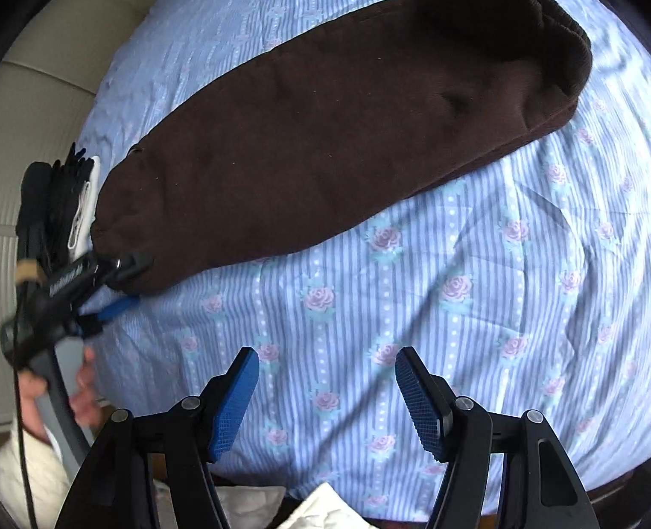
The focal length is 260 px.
- Which one is closer to the lens, point (196,178) or the sheet at (472,284), in this image?
- The sheet at (472,284).
- Which of the two, point (468,360) or point (332,442), is further from the camera?
- Point (332,442).
- I need to know if the pants at (323,127) is closer than 300 mm to the camera. Write 1 for yes and 0 for no.
- 1
- How far away does point (386,143) sit from the point where this was shot?
- 179 mm.
- How far is point (406,458) from me, looking through this camera?
- 186 mm.
